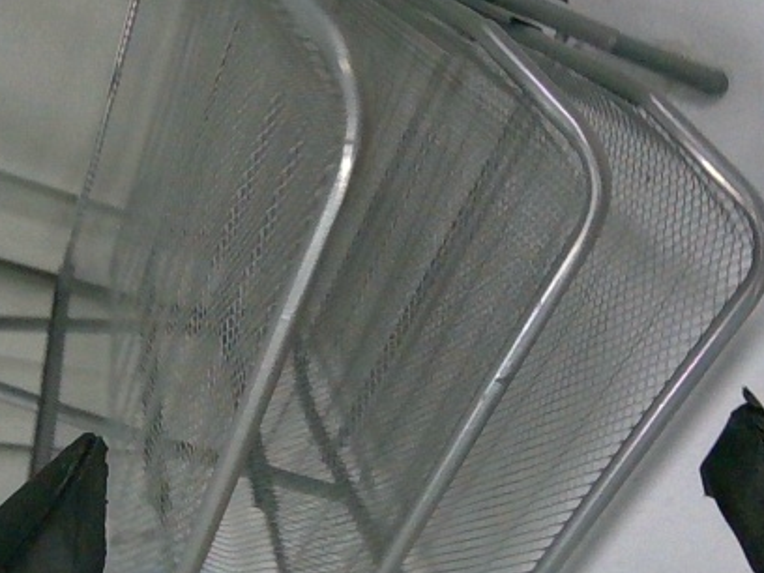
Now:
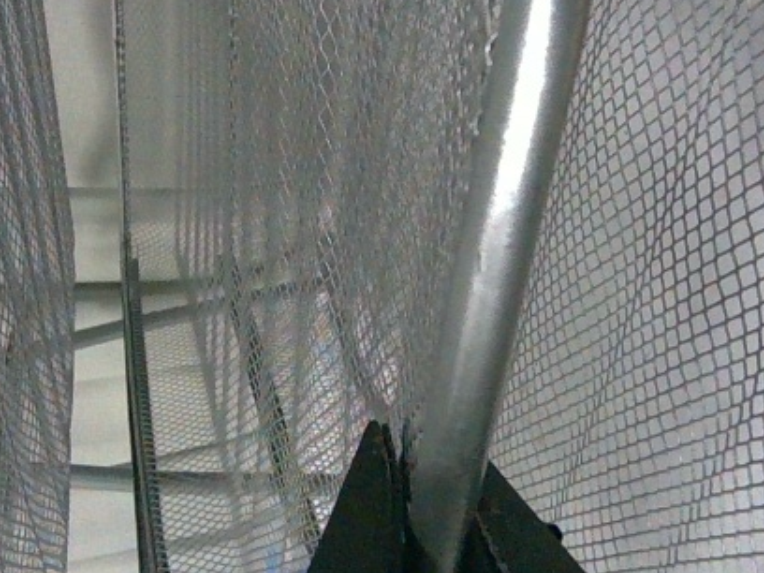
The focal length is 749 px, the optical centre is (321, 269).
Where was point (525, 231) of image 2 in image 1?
[544, 320]
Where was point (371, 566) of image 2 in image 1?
on the gripper
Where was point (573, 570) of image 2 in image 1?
on the gripper
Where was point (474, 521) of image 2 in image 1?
on the gripper
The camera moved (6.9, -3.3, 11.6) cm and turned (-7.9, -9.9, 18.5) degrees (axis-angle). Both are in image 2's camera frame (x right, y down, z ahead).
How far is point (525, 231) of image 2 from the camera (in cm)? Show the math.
Match in image 1: (544, 320)
Lens distortion: small
Without the rotation = (544, 320) rotated by (7.9, 9.9, -18.5) degrees = (682, 117)
Disparity in x = 682 - 525 = 157 px
Pixels from centre = 682 - 321 = 361 px
Depth = (focal length · move right - pixels from centre · move ahead) / disparity = (749 · 6.9 - 361 · 11.6) / 157 = (5168.1 - 4187.6) / 157 = 980.5 / 157 = 6.2 cm
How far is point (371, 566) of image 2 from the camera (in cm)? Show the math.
Match in image 1: it moves with the camera, so can't triangulate
Depth ≈ 7.1 cm
